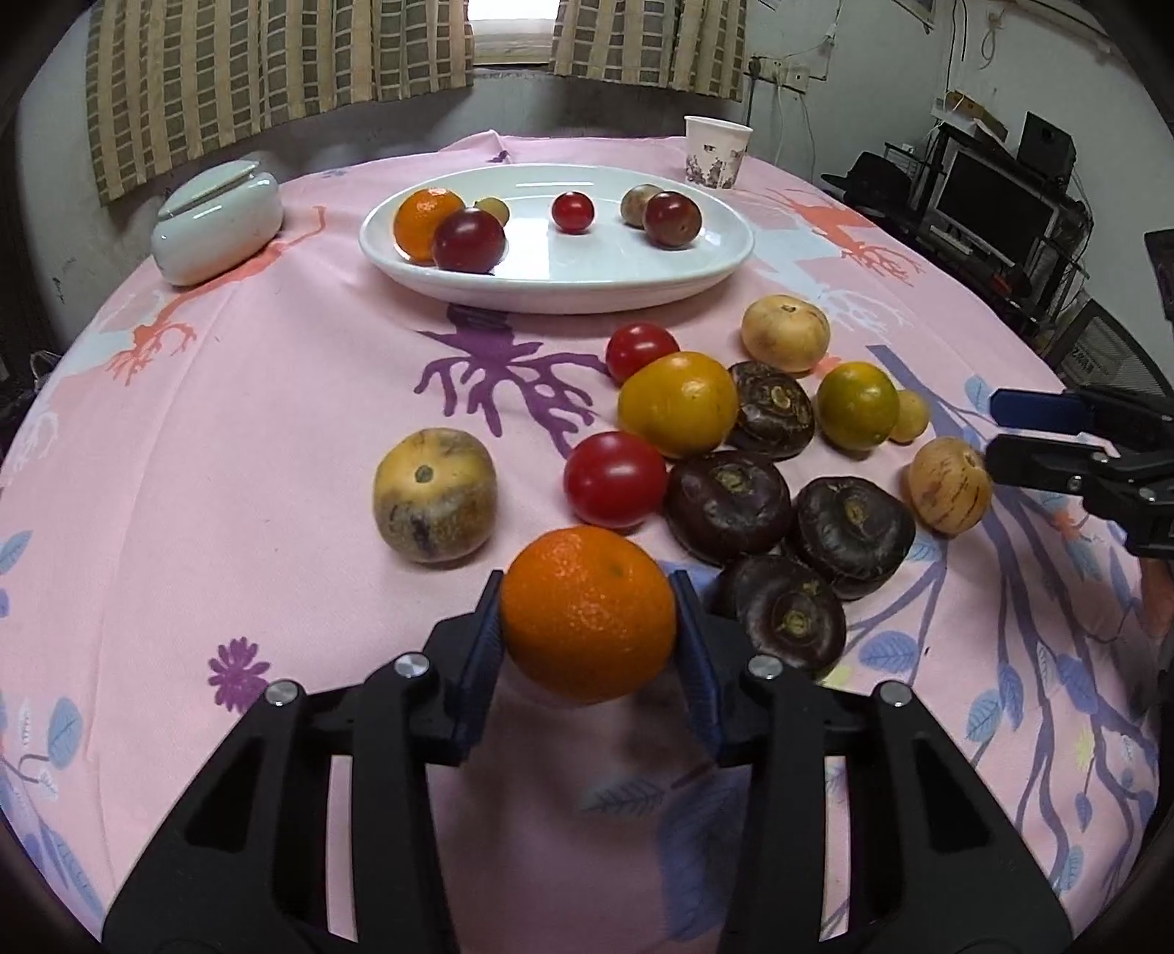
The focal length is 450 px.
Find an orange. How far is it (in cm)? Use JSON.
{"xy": [588, 613], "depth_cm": 9.1}
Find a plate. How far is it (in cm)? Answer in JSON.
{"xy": [558, 283], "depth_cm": 17.6}
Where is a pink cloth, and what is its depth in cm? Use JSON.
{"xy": [243, 412], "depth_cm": 16.2}
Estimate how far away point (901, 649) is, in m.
0.117
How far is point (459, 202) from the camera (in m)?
0.229
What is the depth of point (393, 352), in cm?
19.0
